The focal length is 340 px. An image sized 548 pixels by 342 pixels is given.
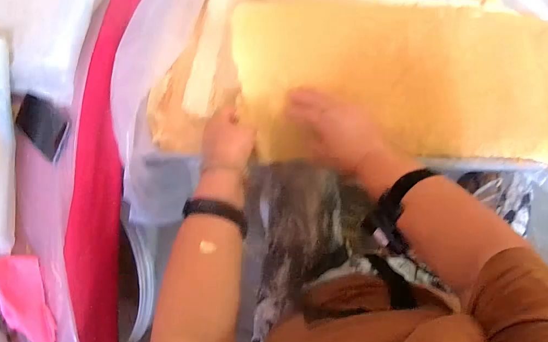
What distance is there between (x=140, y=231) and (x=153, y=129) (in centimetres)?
24.5

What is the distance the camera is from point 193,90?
54.1 centimetres

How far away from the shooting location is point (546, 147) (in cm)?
45.2

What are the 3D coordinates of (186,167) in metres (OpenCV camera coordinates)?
(-0.151, -0.005, 0.569)

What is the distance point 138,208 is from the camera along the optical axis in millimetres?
493

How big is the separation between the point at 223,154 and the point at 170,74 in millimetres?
238

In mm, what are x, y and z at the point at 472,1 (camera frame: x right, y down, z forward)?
(360, -321, 489)

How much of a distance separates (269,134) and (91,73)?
1.022ft

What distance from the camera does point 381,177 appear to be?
1.472ft

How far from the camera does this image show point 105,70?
479 mm

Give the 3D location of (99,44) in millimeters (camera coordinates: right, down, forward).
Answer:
(-297, -210, 480)

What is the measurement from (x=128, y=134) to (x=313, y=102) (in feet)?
0.860

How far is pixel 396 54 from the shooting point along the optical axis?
1.619ft

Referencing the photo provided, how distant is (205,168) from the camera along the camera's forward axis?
421mm

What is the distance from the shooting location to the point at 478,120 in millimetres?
471

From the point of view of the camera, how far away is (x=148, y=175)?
1.738 feet
